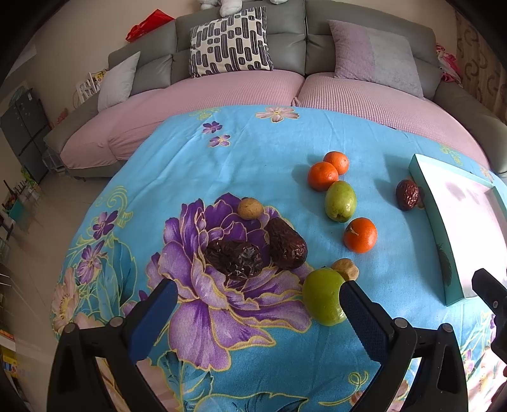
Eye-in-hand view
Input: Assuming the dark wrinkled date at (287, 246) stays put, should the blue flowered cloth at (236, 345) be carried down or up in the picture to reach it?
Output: up
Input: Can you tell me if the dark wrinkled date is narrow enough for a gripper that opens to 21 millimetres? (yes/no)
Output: no
